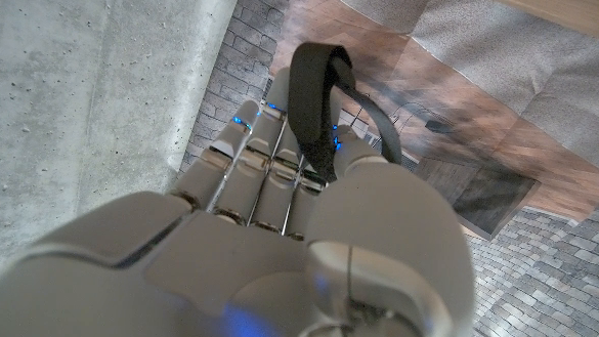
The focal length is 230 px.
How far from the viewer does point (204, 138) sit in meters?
0.56

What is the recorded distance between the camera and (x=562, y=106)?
0.35 metres

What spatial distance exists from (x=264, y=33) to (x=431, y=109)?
34.7 centimetres

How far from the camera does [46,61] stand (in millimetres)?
314

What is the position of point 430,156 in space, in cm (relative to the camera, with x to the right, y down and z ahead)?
(24.5, -2.1, 41.6)

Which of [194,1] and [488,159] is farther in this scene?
[194,1]

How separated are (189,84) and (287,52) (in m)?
0.24

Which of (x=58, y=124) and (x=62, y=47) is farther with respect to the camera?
(x=58, y=124)

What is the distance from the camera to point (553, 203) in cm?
36.6

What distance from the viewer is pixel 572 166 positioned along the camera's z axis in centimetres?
35.2

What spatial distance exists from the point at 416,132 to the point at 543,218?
0.25 m

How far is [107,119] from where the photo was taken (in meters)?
0.41

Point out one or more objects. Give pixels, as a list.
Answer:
- black velcro strap (315, 104)

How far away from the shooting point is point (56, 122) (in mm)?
348

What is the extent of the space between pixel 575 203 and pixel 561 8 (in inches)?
10.93

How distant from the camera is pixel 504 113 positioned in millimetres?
372

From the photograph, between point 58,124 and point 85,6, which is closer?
point 85,6

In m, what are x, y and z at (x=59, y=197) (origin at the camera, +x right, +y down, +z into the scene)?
(-0.405, 0.045, 0.396)
